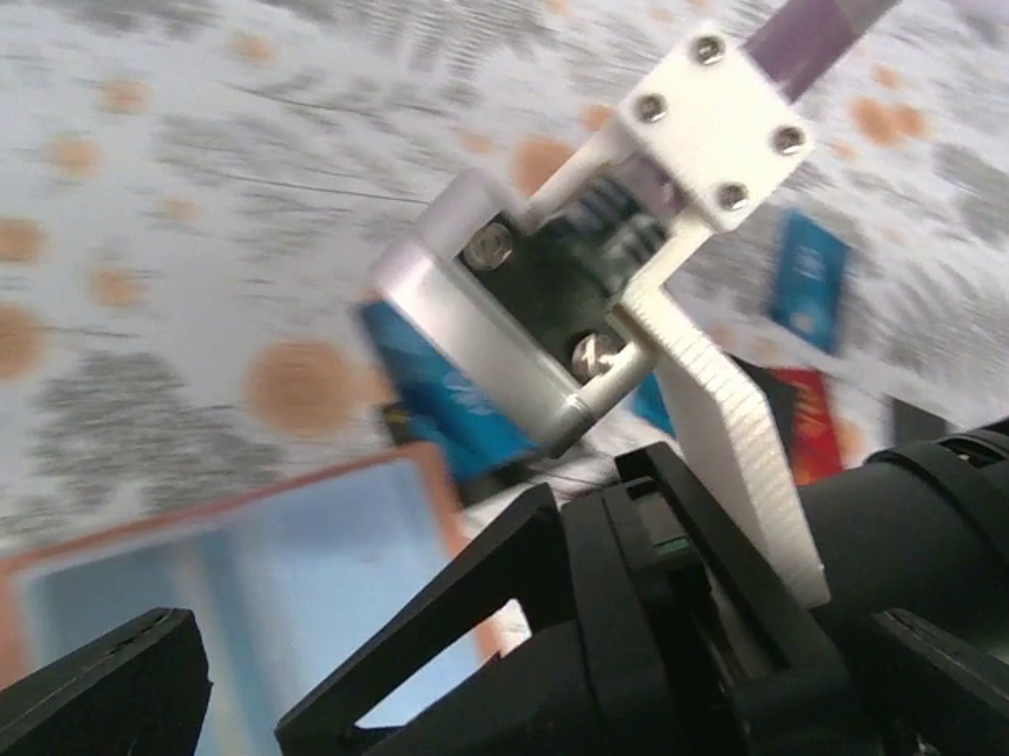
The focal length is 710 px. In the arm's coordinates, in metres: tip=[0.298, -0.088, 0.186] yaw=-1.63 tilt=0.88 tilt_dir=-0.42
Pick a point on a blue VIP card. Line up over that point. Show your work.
Blue VIP card: at (811, 277)
Going straight down, the gripper lands at: (530, 648)
Error right in the picture ≈ 0.259 m
Error up in the picture ≈ 0.209 m
Picture right, in the arm's axes = (cos(yaw), sin(yaw)) = (cos(-1.63), sin(-1.63)) = (-0.059, -0.998)
Picture up, in the arm's axes = (-sin(yaw), cos(yaw)) = (0.998, -0.059)
Move = error right × picture right + error up × picture up = 0.259 × (-0.059, -0.998) + 0.209 × (0.998, -0.059) = (0.193, -0.271) m
New position = tip + move = (0.298, -0.088) + (0.193, -0.271) = (0.491, -0.359) m
Distance to move = √(0.193² + (-0.271)²) = 0.333 m
Lined up before the move (within 0.02 m)? 0.333 ≥ 0.02, so no
